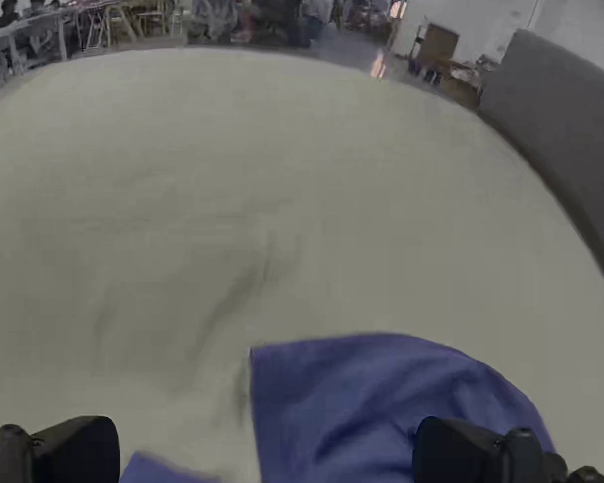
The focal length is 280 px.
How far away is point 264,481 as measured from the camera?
13.3 centimetres

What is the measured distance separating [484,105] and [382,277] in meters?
1.235

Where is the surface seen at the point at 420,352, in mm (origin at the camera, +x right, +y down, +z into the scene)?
(103, 90, 215)

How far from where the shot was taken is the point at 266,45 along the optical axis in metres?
3.401

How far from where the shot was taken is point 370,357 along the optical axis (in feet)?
0.697

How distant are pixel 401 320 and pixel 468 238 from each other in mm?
209

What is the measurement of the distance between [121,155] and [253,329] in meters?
0.303

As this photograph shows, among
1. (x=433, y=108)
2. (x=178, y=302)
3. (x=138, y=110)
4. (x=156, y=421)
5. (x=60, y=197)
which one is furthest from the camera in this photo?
(x=433, y=108)

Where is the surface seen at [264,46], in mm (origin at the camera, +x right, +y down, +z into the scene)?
(-408, -2725, 3354)

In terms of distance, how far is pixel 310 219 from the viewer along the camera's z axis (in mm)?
309

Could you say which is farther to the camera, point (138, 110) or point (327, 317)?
point (138, 110)

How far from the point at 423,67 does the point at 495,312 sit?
553.5 cm

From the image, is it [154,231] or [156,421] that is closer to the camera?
[156,421]

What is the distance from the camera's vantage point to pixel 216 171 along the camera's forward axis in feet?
1.090

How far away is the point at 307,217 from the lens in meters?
0.309

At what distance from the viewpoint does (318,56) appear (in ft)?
11.501

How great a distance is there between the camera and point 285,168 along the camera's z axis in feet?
1.201

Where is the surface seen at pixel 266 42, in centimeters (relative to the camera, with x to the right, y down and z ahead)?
(-39.6, -286.0, 343.8)

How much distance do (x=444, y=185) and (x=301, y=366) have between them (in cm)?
41.1

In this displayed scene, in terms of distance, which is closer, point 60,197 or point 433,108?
point 60,197

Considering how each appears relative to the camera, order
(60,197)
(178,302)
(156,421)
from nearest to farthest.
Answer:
(156,421) < (178,302) < (60,197)

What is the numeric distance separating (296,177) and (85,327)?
0.941 ft

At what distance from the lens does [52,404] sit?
0.402 ft
